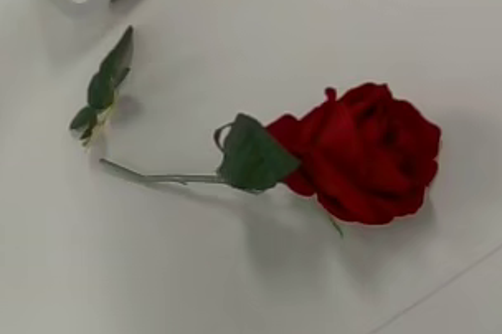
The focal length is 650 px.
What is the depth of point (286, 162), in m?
0.343
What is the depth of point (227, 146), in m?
0.386
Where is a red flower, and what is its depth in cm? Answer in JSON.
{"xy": [367, 152], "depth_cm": 33.4}
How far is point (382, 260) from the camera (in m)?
0.364
